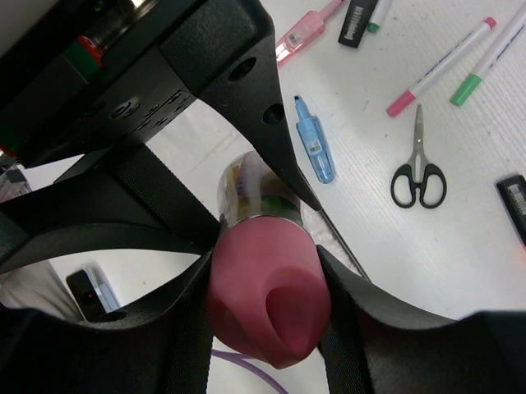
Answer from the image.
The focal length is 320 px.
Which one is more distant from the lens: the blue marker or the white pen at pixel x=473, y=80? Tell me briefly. The blue marker lies farther out.
